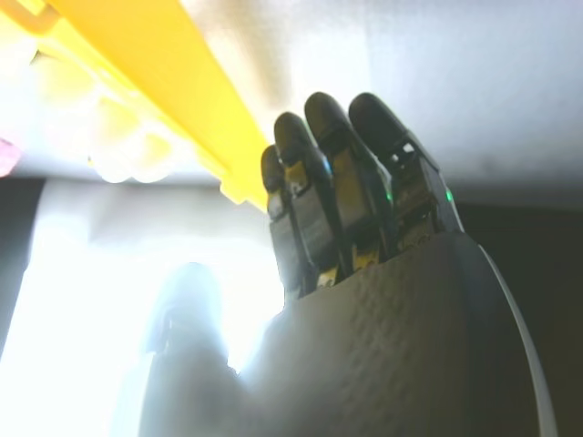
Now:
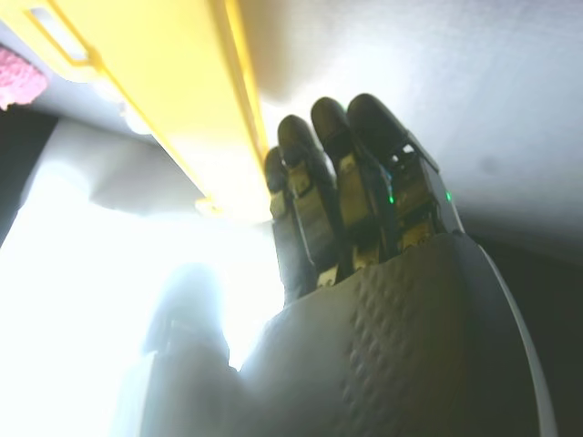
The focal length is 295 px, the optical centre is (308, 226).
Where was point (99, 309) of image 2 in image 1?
[111, 346]
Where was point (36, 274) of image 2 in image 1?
[51, 325]
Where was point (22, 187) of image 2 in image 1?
[25, 248]
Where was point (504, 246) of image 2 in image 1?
[485, 209]
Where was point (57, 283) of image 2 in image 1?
[71, 330]
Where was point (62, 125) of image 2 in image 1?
[49, 184]
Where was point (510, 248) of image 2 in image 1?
[492, 210]
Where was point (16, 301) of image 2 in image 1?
[38, 353]
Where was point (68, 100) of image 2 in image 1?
[45, 161]
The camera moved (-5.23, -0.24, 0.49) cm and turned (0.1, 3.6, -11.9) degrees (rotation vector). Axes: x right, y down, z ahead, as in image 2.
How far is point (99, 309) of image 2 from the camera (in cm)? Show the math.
Match in image 1: (111, 346)
Lens distortion: small
Corrected for the turn = (111, 346) rotated by (-0.1, -3.6, 11.9) degrees = (61, 305)
Disparity in x = 61 - 99 = -38 px
Pixels from centre = 61 - 308 = -247 px
Depth = (focal length * move right - pixels from centre * move ahead) / disparity = (295 * (-5.23) - (-247) * 0.49) / (-38) = (-1542.85 - (-121.03)) / (-38) = -1421.82 / (-38) = 37.4 cm
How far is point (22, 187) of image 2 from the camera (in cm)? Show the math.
Match in image 1: (25, 248)
Lens distortion: too large to triangulate
Depth ≈ 40.6 cm
